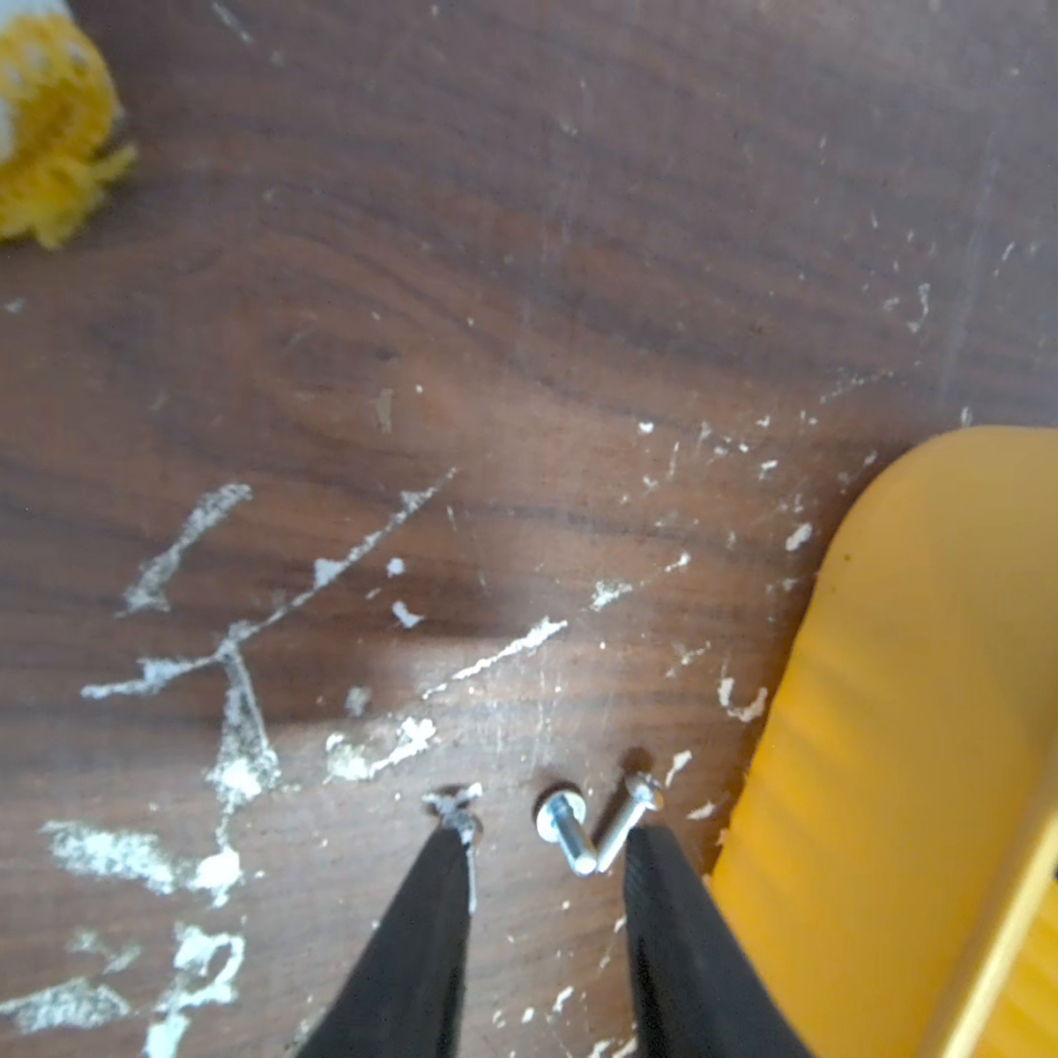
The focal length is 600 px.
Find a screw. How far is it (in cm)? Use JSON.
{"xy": [560, 813], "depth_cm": 13.3}
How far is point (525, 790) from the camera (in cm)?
13.1
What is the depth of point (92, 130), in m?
0.07
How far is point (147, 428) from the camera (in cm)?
8.8
